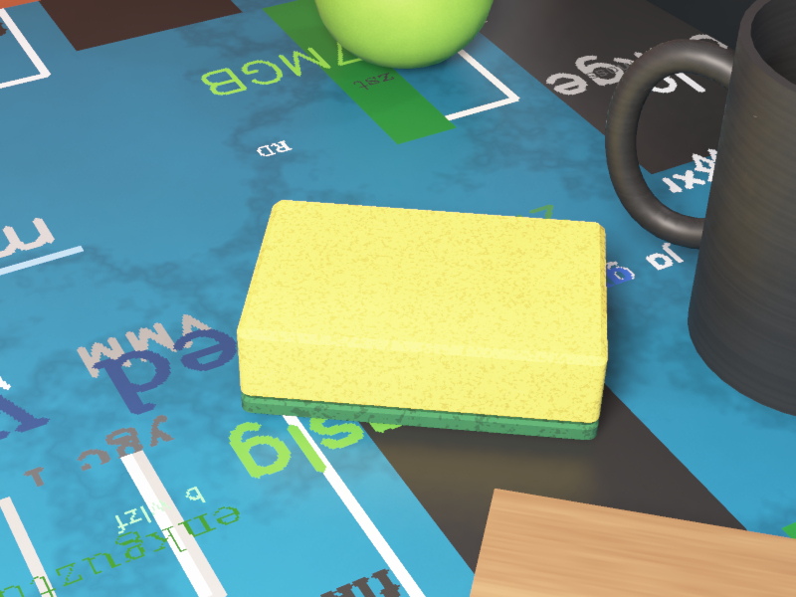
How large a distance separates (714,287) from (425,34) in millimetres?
176

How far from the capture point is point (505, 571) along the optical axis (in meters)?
0.350

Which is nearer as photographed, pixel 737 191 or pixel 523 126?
pixel 737 191

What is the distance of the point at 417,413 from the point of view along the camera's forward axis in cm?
42.9

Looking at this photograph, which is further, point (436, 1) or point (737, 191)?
point (436, 1)

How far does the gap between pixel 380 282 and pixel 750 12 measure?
0.431ft

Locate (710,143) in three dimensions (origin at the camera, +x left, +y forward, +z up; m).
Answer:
(-0.118, 0.556, 0.058)

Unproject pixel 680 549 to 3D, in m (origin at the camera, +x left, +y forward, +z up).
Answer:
(-0.068, 0.356, -0.061)

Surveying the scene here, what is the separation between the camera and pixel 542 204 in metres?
0.523

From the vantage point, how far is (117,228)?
50.7 centimetres

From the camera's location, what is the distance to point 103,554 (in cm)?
39.2

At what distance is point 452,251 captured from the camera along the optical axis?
448mm

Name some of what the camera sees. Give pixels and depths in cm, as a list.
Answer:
- sponge [427,319]: 42.2 cm

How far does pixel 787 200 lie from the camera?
401 millimetres

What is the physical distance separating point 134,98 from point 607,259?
7.90 inches

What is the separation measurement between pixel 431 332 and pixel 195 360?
0.267 ft

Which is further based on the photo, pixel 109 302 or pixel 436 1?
pixel 436 1

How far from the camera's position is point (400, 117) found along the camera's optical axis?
1.860 feet
